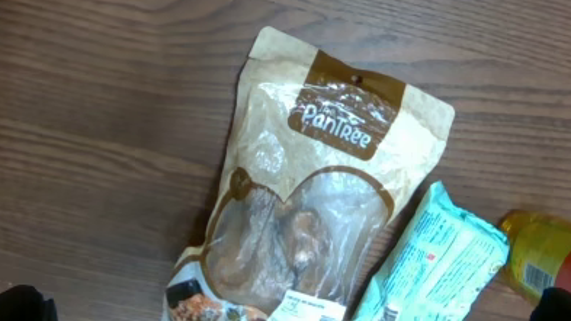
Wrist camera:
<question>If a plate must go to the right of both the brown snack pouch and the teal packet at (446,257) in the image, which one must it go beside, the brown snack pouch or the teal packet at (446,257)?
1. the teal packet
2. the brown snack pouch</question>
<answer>1</answer>
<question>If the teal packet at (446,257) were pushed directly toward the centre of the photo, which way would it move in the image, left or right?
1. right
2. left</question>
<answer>2</answer>
